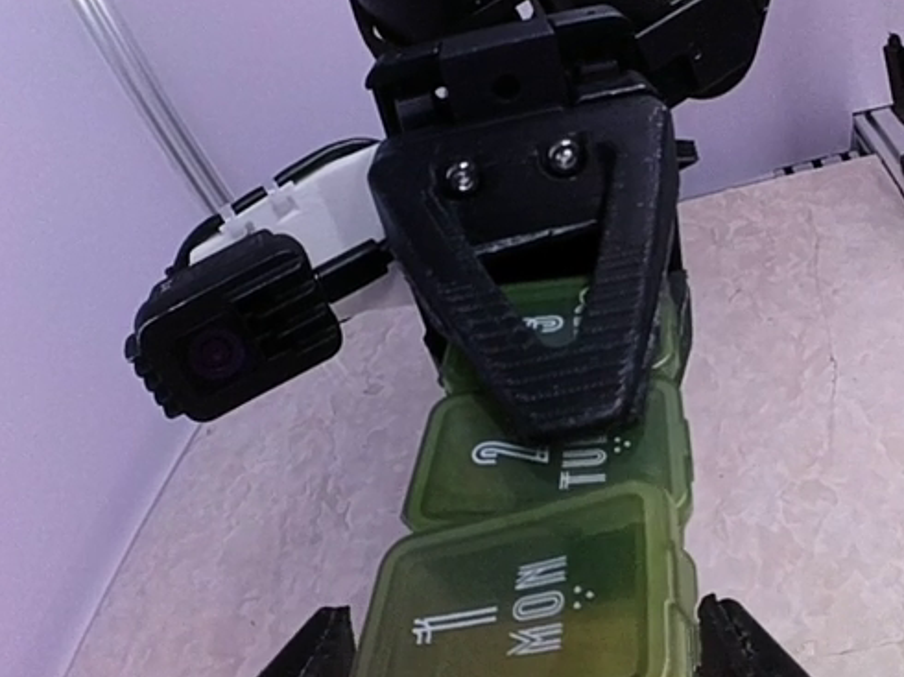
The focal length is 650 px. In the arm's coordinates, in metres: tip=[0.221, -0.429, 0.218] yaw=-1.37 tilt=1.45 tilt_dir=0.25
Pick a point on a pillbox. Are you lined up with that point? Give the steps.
Pillbox: at (526, 626)
Spot straight below the gripper: (526, 634)
Gap right in the image ≈ 0.011 m
Gap up in the image ≈ -0.013 m
Image right, in the arm's axes = (cos(yaw), sin(yaw)) = (cos(-1.37), sin(-1.37)) = (0.199, -0.980)
Image up, in the arm's axes = (-sin(yaw), cos(yaw)) = (0.980, 0.199)
Move = gap right · image right + gap up · image up = 0.011 · (0.199, -0.980) + (-0.013) · (0.980, 0.199) = (-0.011, -0.013) m
Goal = tip + move = (0.221, -0.429) + (-0.011, -0.013) = (0.210, -0.442) m
Length of the move = √((-0.011)² + (-0.013)²) = 0.017 m
Lined up (within 0.02 m)? 0.017 < 0.02, so yes
